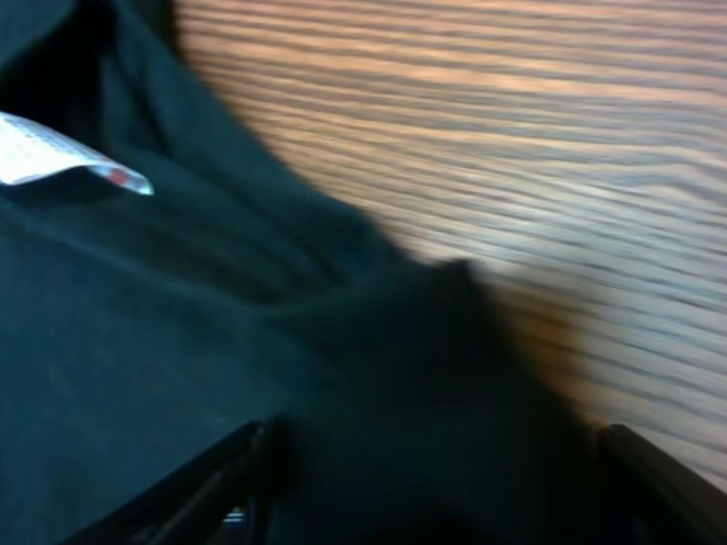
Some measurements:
From fingertips to the dark fabric near (203, 308), what's the distance?

2.6 inches

how far to strafe and how far to raise or lower to aim at the label near (21, 150)

left 3.9 inches, up 1.9 inches

how far do the fingers have to go forward to get to the label near (21, 150)

1.8 inches

